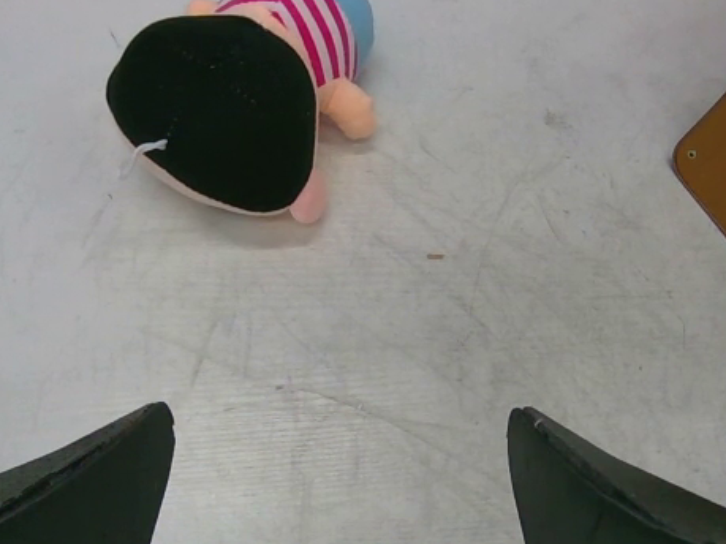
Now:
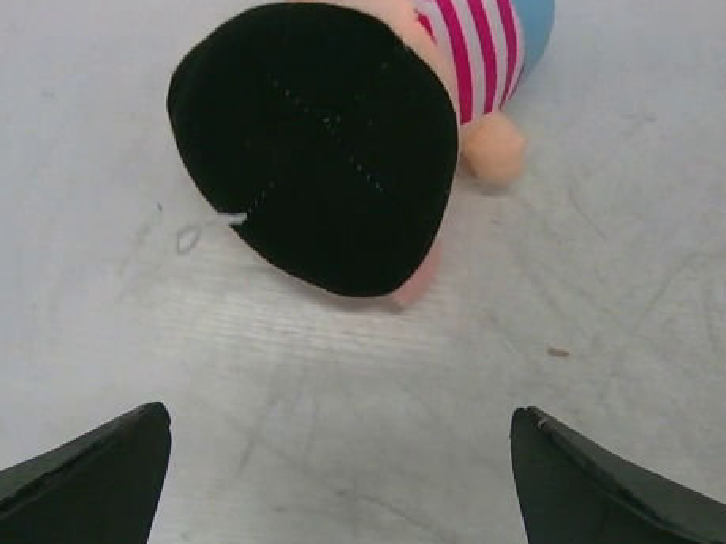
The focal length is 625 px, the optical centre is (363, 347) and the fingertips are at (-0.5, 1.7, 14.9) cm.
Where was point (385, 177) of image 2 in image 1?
[260, 99]
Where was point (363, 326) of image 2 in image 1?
[278, 257]
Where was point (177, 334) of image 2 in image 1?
[132, 285]
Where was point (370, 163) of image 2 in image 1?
[248, 89]
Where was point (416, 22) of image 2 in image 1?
[271, 16]
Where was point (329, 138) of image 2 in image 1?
[216, 76]
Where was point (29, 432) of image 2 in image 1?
[15, 378]
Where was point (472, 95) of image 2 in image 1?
[321, 65]
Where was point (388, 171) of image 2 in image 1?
[261, 92]
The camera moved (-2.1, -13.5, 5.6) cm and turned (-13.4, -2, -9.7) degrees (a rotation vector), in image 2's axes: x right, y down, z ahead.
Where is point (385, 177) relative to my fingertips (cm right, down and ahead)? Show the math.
Match in image 1: (260, 99)
Lens distortion: small
With the camera's turn undone = (260, 99) rotated by (13.4, 2, 9.7) degrees = (332, -104)
Shift in y = -104 − 177 = -281 px
Pixels from centre = -104 − 347 = -451 px
Depth = (focal length × move down − pixels from centre × move ahead) / shift = (625 × (-13.5) − (-451) × 5.6) / (-281) = (-8437.5 − (-2525.6)) / (-281) = -5911.9 / (-281) = 21.0 cm
Right of the camera = (x − centre x) × depth / focal length = (385 − 363) × 21.0 / 625 = 0.7 cm
Down from the camera = (y − centre y) × depth / focal length = (177 − 347) × 21.0 / 625 = -5.7 cm
From the fingertips = (right, down, depth) − fingertips = (0.7, -5.7, 21.0) − (-0.5, 1.7, 14.9) = (1.2, -7.4, 6.1) cm
Between the fingers? no
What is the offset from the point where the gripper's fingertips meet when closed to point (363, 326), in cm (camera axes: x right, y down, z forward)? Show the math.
Match in image 1: (278, 257)
Lens distortion: small
With the camera's turn undone = (278, 257) rotated by (13.4, 2, 9.7) degrees = (325, 89)
Shift in y = 89 − 326 = -237 px
Pixels from centre = 89 − 347 = -258 px
Depth = (focal length × move down − pixels from centre × move ahead) / shift = (625 × (-13.5) − (-258) × 5.6) / (-237) = (-8437.5 − (-1444.8)) / (-237) = -6992.7 / (-237) = 29.5 cm
Right of the camera = (x − centre x) × depth / focal length = (363 − 363) × 29.5 / 625 = 0.0 cm
Down from the camera = (y − centre y) × depth / focal length = (326 − 347) × 29.5 / 625 = -1.0 cm
From the fingertips = (right, down, depth) − fingertips = (0.0, -1.0, 29.5) − (-0.5, 1.7, 14.9) = (0.5, -2.7, 14.6) cm
Between the fingers? no
